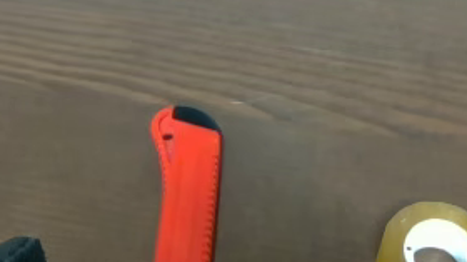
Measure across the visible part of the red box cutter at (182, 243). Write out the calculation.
True size ~ 2.4 cm
Endpoints: (157, 242), (212, 245)
Size in pixels = sqrt((212 - 157)**2 + (245 - 242)**2) = 55 px
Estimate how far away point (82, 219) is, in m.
0.26
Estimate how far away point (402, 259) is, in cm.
23.7
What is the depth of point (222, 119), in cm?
31.5
